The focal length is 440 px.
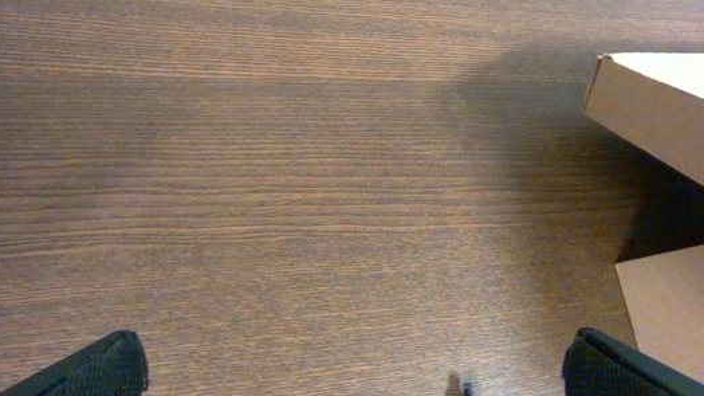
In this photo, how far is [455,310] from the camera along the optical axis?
0.827 feet

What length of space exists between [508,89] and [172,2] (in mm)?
237

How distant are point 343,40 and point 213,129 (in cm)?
10.8

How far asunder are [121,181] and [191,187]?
3.8cm

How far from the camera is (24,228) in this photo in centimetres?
23.0

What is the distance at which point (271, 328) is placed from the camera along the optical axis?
0.233 meters

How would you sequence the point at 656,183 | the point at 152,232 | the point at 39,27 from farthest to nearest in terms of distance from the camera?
the point at 656,183 → the point at 39,27 → the point at 152,232

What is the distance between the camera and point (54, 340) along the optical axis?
0.216 m

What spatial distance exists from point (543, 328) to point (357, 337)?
0.114 meters

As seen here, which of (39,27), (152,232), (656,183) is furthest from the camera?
(656,183)

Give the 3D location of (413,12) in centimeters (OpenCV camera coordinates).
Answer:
(4.5, -13.5, 31.7)

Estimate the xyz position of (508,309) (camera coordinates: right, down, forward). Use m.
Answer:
(0.094, 0.066, 0.257)

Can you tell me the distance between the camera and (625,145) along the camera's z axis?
0.310 metres

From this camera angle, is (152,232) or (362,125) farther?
(362,125)

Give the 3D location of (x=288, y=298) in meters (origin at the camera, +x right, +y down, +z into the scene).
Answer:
(-0.034, 0.055, 0.240)

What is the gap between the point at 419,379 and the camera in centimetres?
23.7

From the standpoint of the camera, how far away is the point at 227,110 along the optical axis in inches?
10.60

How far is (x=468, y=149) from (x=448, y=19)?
10.5 centimetres

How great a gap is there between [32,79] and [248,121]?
0.412 feet

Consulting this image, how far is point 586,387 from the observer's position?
0.086 meters

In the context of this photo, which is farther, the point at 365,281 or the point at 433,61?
the point at 433,61

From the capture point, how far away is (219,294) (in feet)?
0.770
